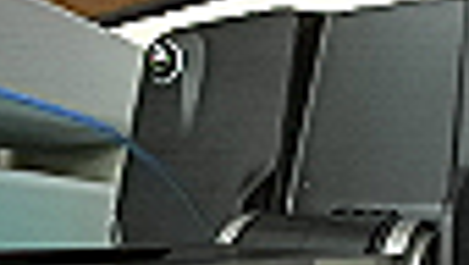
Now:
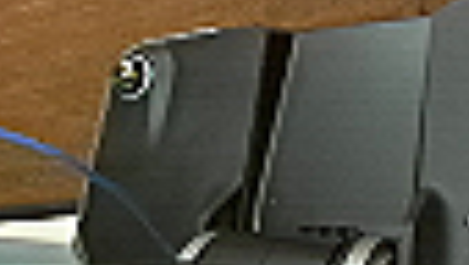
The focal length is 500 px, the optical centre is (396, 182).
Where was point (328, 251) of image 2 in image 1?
[367, 233]
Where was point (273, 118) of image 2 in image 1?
[306, 101]
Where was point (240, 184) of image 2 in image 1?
[273, 168]
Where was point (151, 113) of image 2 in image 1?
[184, 96]
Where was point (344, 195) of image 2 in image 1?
[380, 177]
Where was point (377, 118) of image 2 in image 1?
[412, 99]
